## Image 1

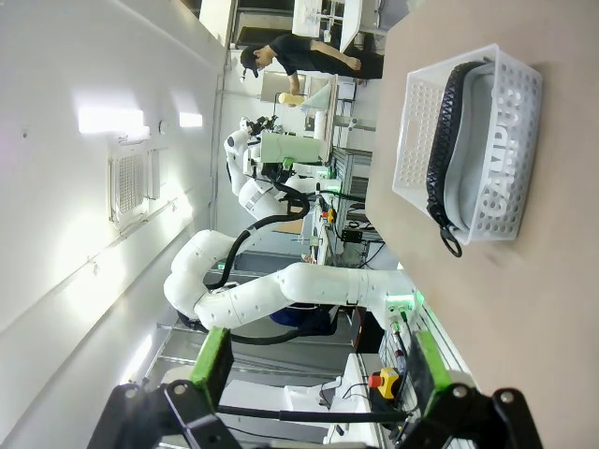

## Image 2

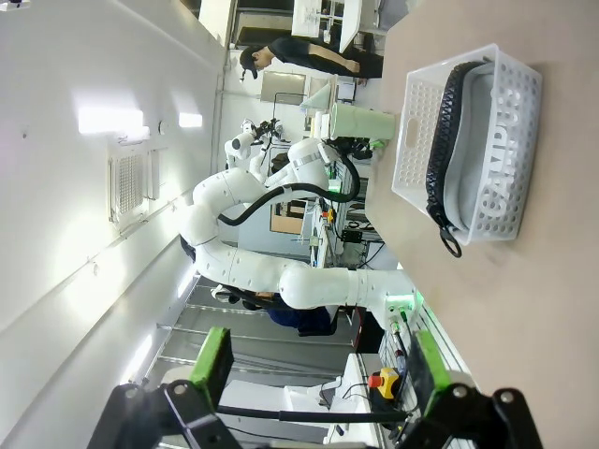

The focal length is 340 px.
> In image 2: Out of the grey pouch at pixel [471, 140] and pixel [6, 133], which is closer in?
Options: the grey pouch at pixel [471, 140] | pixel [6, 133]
the grey pouch at pixel [471, 140]
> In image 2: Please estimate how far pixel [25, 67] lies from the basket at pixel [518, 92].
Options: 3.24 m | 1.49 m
3.24 m
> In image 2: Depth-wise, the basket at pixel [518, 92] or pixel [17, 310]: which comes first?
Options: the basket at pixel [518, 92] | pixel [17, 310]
the basket at pixel [518, 92]
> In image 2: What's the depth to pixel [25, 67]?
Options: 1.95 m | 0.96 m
1.95 m
